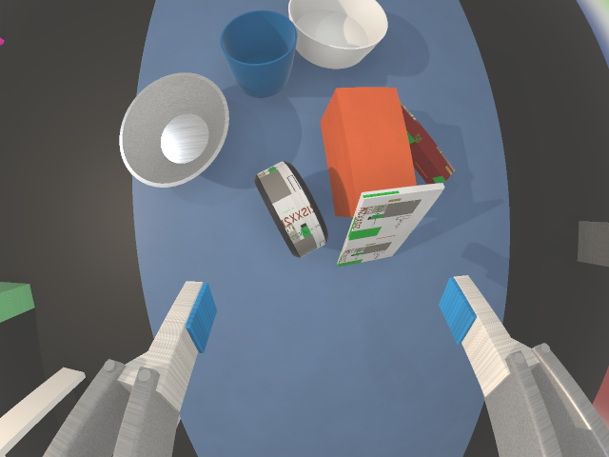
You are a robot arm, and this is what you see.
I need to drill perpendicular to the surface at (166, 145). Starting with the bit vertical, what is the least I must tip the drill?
1 degree
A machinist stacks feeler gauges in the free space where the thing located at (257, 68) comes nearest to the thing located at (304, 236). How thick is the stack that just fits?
8.4 cm
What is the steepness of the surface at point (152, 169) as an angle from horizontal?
58 degrees
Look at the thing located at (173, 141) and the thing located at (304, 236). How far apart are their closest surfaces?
4.0 cm
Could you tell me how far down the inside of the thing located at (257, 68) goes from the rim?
7.5 cm
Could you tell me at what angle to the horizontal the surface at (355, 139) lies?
0 degrees
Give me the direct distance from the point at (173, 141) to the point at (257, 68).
12.7 cm
